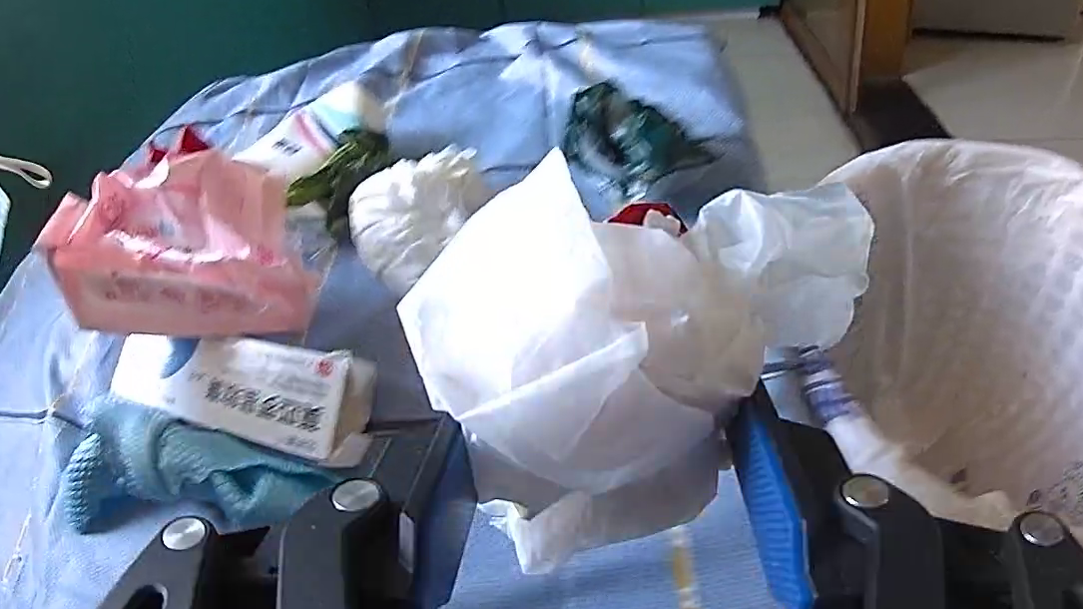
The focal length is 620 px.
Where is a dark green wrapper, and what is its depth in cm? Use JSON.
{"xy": [634, 140], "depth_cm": 28.8}
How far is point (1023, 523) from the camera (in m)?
0.062
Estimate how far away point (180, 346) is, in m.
0.213
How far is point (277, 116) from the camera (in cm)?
46.0
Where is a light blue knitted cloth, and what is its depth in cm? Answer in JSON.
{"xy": [165, 464], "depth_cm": 16.7}
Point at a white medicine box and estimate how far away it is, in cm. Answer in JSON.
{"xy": [245, 384], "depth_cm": 20.1}
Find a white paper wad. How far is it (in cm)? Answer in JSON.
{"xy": [414, 205], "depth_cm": 26.2}
